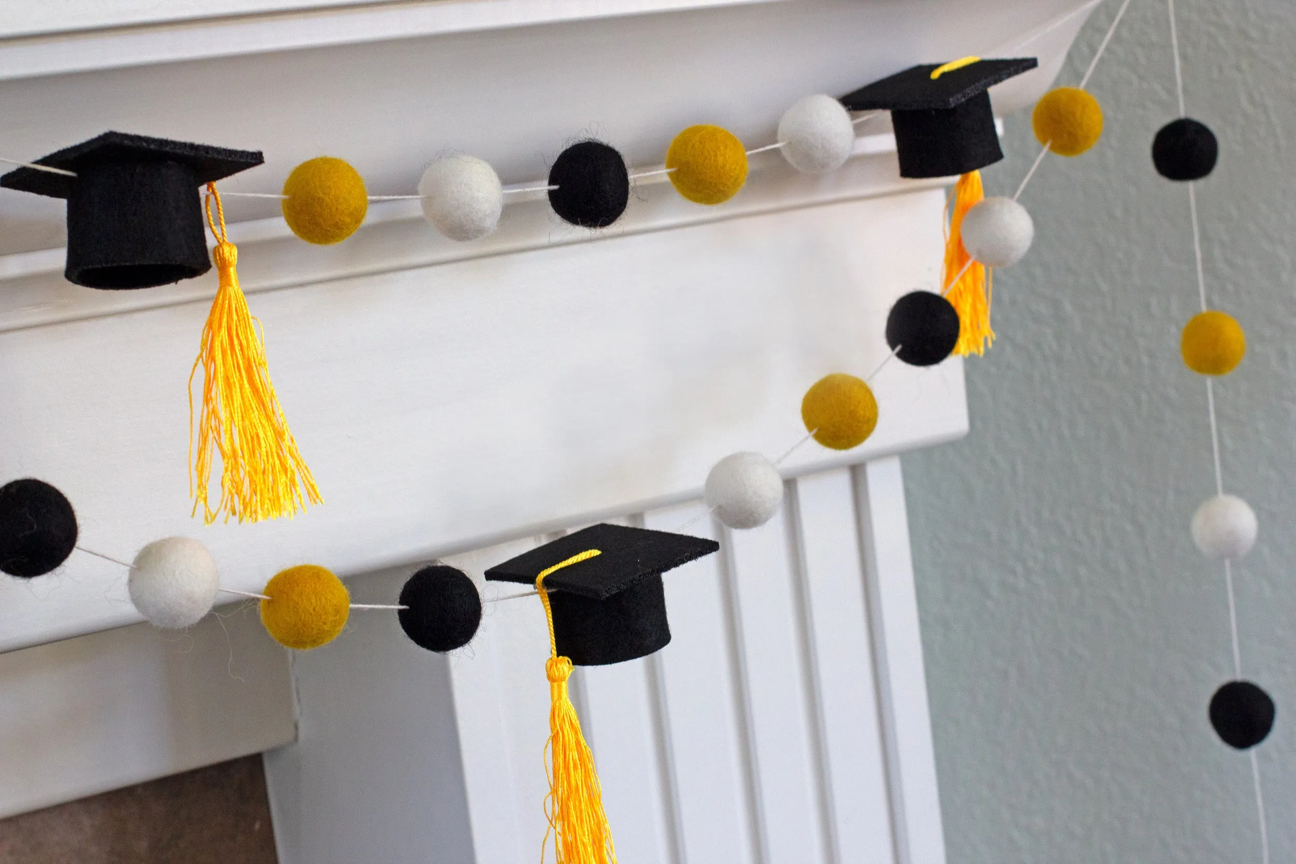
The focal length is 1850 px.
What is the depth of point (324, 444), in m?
0.56
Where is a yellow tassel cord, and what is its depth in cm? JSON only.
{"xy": [241, 408], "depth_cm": 50.5}
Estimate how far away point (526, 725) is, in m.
0.61
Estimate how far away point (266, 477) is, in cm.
51.1
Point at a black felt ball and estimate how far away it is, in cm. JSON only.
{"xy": [590, 184], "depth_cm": 52.0}
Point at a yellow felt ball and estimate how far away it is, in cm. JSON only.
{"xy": [305, 606], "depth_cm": 51.2}
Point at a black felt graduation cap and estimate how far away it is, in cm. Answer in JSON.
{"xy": [608, 590], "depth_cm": 51.0}
